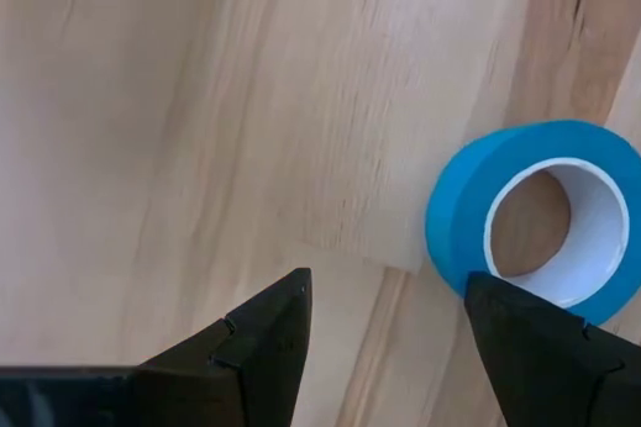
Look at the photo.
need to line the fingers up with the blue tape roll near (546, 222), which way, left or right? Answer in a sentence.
It's right for the blue tape roll near (546, 222).

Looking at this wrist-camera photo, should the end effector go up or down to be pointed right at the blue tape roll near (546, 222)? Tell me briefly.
Looks like up.

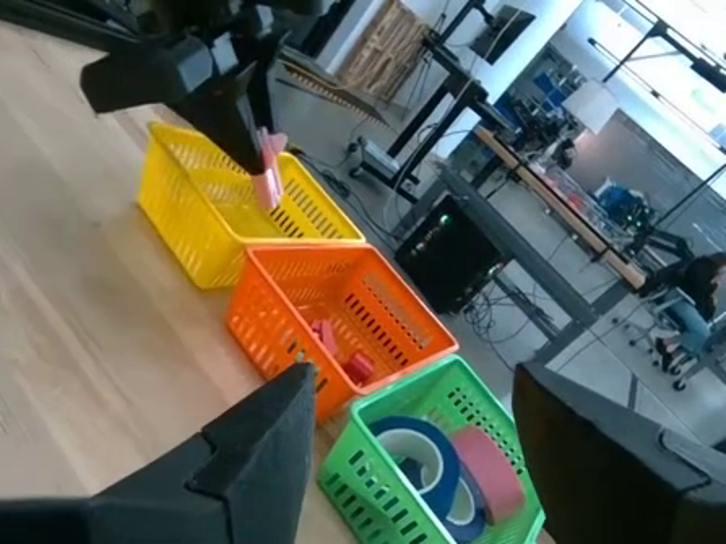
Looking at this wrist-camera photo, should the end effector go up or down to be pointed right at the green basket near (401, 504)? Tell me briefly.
Looks like down.

